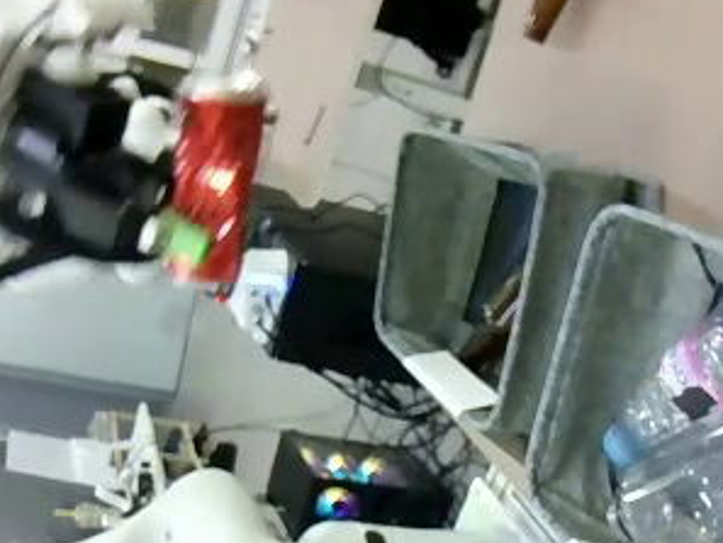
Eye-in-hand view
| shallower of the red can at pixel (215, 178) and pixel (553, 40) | the red can at pixel (215, 178) |
